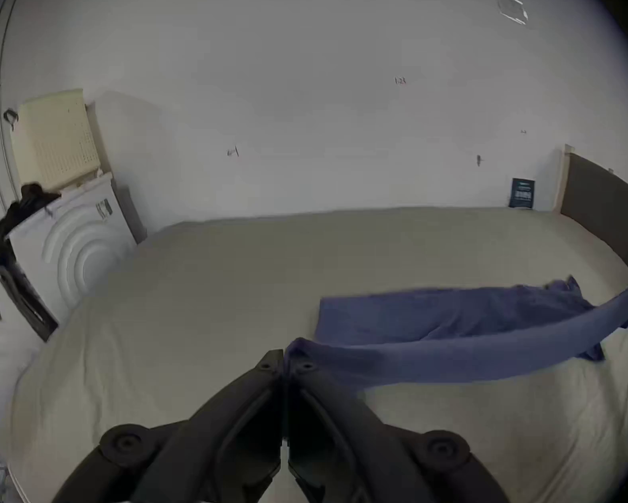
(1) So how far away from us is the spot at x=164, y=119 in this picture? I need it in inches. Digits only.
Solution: 27.2
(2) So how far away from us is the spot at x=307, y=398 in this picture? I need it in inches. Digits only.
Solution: 2.8
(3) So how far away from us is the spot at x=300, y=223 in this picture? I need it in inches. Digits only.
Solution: 29.9
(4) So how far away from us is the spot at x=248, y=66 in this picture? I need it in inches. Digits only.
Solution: 23.7
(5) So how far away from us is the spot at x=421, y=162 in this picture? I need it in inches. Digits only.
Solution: 29.8
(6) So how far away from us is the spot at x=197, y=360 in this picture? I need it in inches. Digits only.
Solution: 12.6
